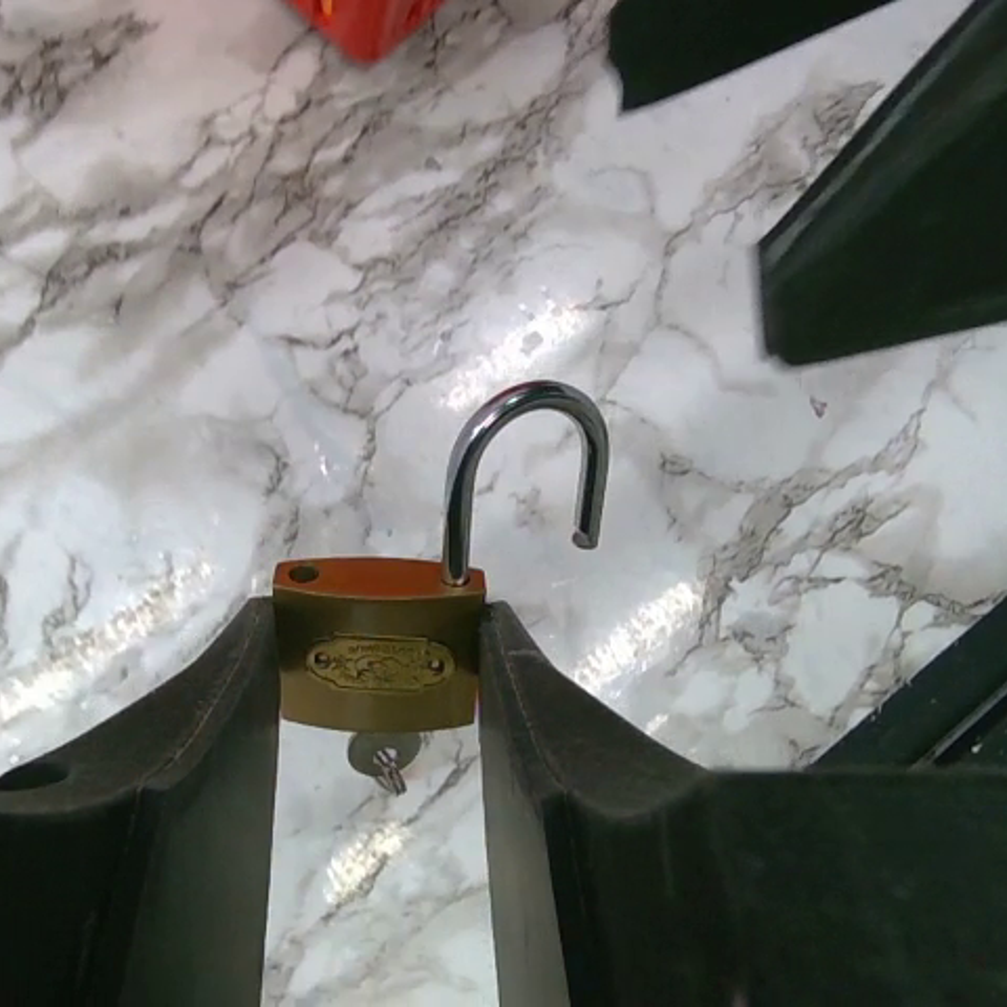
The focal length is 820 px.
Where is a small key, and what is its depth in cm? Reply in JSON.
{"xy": [380, 756], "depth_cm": 16.1}
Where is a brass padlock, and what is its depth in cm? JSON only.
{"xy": [376, 630], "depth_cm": 14.0}
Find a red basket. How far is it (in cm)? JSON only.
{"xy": [361, 43], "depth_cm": 30.0}
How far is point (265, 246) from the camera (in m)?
0.307
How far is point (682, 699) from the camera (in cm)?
30.8
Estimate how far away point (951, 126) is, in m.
0.068
